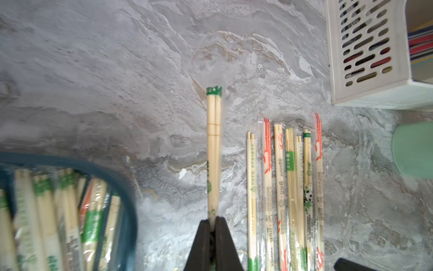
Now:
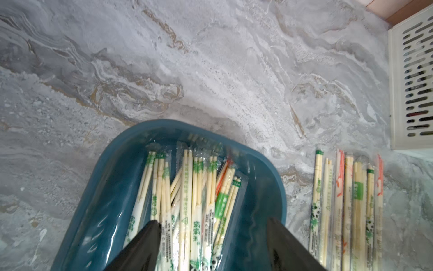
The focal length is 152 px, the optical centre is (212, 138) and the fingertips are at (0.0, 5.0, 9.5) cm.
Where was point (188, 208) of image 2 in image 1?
[35, 243]
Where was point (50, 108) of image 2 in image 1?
out of view
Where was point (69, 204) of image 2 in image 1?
out of view
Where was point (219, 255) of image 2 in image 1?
out of view
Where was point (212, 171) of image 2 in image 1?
[67, 188]
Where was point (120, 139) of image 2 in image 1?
out of view
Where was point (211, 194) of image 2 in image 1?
[70, 217]
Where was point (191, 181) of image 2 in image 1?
[33, 208]
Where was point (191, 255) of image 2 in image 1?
out of view
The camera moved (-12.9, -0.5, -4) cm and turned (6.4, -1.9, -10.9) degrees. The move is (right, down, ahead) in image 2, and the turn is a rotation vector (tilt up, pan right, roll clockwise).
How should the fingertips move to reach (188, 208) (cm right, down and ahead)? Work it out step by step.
Match in image 1: (35, 243)
Lens distortion: small
Corrected for the turn = (35, 243) rotated by (-6.4, 1.9, 10.9) degrees = (16, 227)
Parallax in x = 16 − 188 = -172 px
Pixels from centre = 16 − 212 = -196 px
Depth = (focal length × move right − pixels from centre × move ahead) ÷ parallax = (152 × (-12.9) − (-196) × (-4)) ÷ (-172) = (-1960.8 − 784) ÷ (-172) = -2744.8 ÷ (-172) = 16.0 cm
Right of the camera ≈ -2.5 cm
Down from the camera ≈ 6.8 cm
Offset = (right, down, depth) − fingertips = (-2.5, 6.8, 16.0) − (0.0, 5.0, 9.5) = (-2.5, 1.8, 6.5) cm
Would the fingertips close on that exact spot? no
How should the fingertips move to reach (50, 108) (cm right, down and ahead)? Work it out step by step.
Match in image 1: out of view, so can't triangulate
Depth by eye ≈ 15.3 cm
Right of the camera ≈ -16.4 cm
Down from the camera ≈ -2.8 cm
Offset = (right, down, depth) − fingertips = (-16.4, -2.8, 15.3) − (0.0, 5.0, 9.5) = (-16.4, -7.8, 5.8) cm
Would the fingertips close on that exact spot? no
